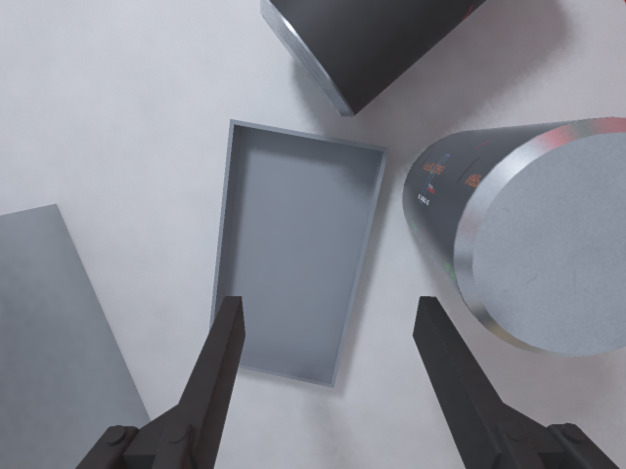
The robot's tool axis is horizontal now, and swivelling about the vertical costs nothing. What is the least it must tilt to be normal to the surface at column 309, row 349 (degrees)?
90
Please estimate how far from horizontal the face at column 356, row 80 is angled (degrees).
46
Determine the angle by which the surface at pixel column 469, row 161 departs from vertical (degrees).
0
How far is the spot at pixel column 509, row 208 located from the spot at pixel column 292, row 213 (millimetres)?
136
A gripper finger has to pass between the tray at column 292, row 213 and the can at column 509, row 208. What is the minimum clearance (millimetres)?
15
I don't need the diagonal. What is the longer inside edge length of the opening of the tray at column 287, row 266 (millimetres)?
153
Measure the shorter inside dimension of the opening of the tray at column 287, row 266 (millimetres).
84
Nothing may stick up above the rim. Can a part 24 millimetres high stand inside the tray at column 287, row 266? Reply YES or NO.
NO
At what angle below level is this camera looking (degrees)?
74
